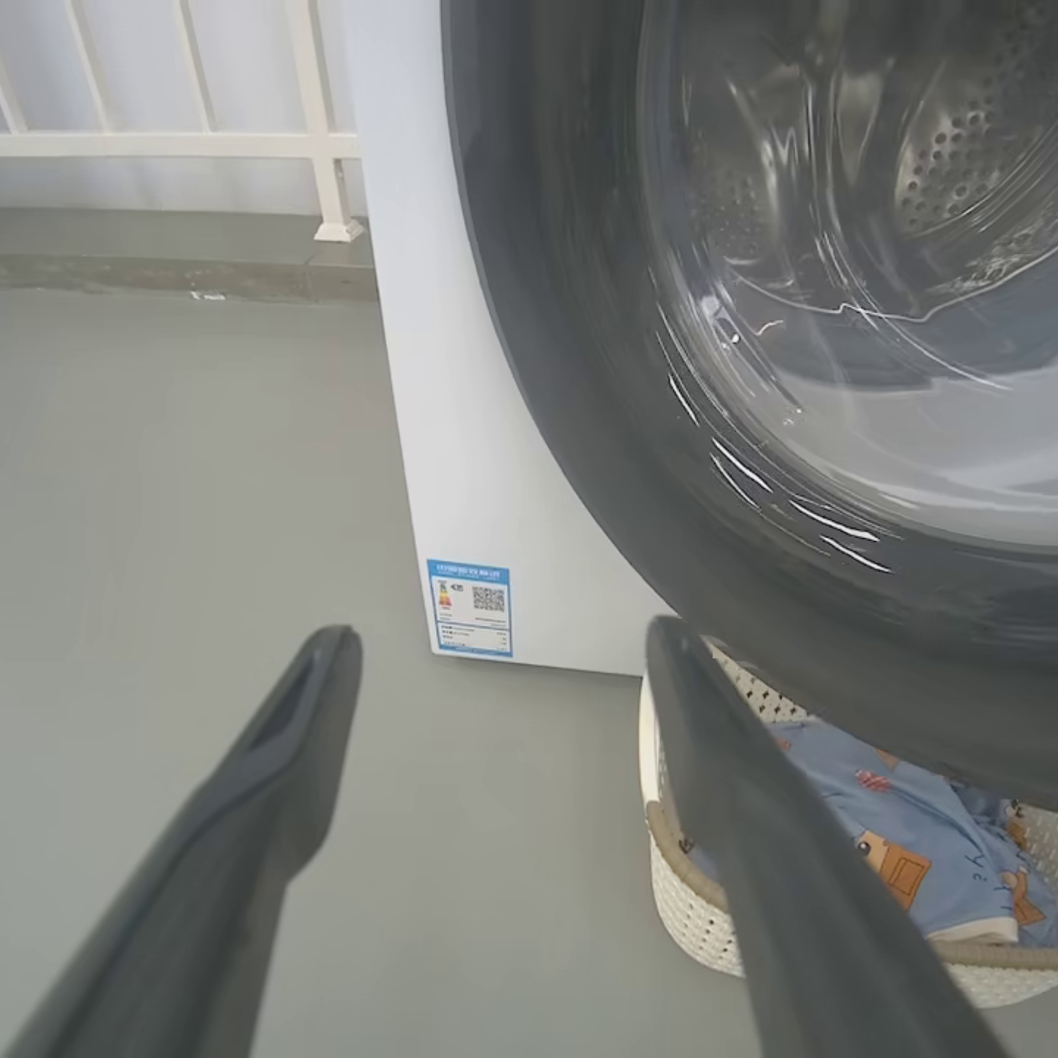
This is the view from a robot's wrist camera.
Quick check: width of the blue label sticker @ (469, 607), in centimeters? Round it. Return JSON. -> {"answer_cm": 7}
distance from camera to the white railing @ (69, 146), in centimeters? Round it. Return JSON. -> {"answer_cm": 120}
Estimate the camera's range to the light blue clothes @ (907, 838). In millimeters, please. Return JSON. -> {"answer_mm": 433}
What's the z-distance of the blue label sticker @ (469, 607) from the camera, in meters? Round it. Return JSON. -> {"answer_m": 0.59}
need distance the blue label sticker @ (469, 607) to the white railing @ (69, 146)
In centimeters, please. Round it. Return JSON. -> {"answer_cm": 117}
